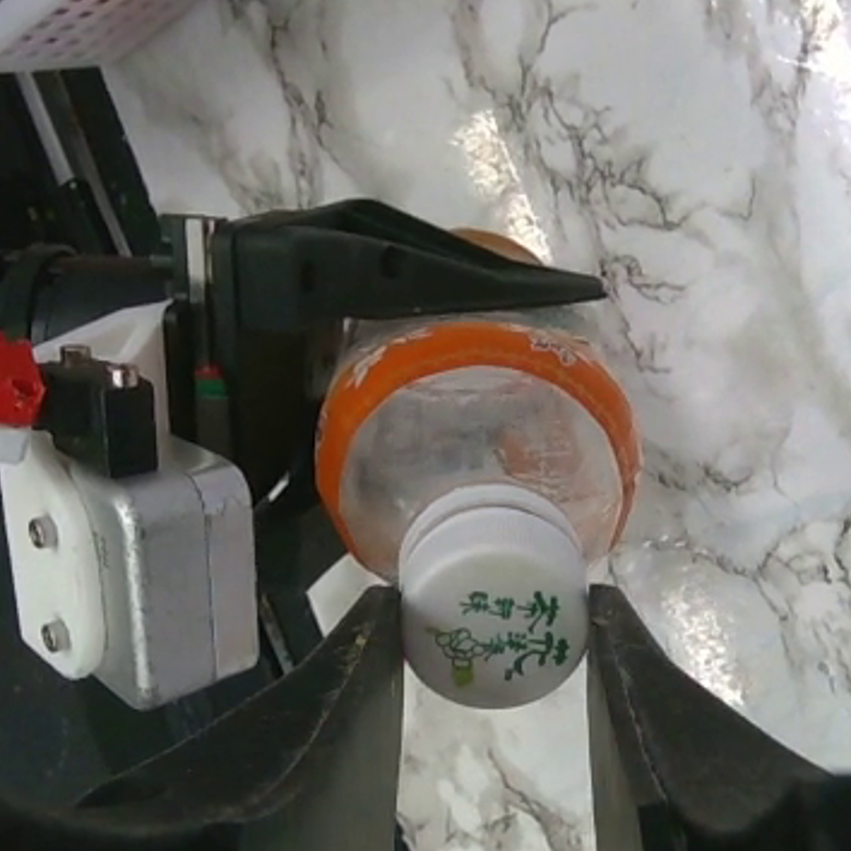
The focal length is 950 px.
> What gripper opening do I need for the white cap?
27 mm
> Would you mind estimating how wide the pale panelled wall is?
This image doesn't seem to have a pale panelled wall in it.
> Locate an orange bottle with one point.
(472,414)
